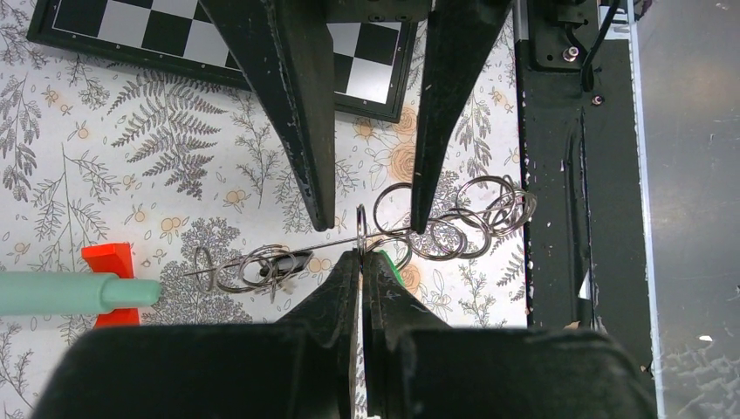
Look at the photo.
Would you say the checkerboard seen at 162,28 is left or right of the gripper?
left
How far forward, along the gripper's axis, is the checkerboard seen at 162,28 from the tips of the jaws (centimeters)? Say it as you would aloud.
twenty-five centimetres
